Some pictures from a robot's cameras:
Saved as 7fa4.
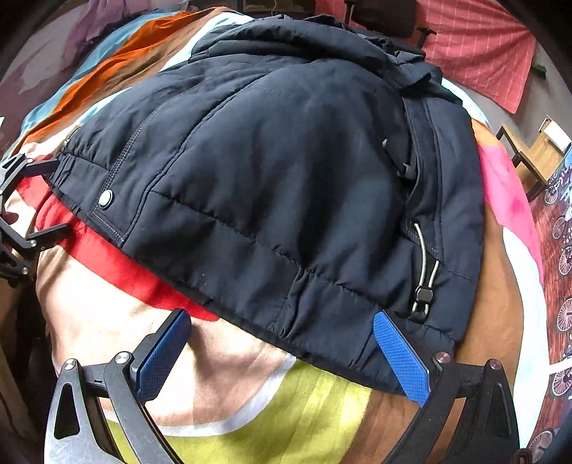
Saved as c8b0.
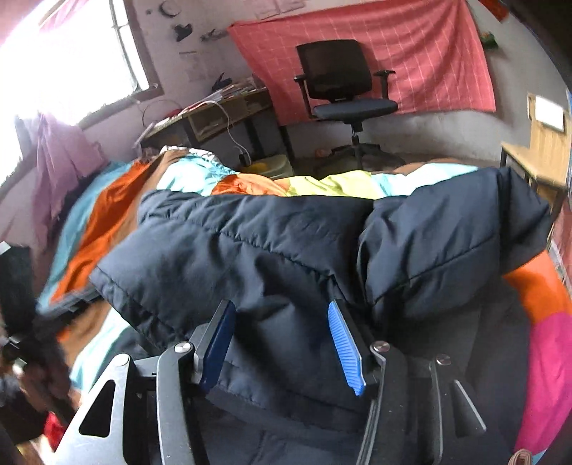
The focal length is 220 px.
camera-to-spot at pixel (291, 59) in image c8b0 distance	114.4 centimetres.
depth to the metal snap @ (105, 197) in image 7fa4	10.9 centimetres.
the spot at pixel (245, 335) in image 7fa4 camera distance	11.3 centimetres.
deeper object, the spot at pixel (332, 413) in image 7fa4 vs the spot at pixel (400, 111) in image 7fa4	The spot at pixel (400, 111) in image 7fa4.
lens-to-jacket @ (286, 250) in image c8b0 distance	13.9 centimetres.
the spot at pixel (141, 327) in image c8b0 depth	11.5 centimetres.
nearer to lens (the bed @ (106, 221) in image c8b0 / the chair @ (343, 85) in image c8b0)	The bed.
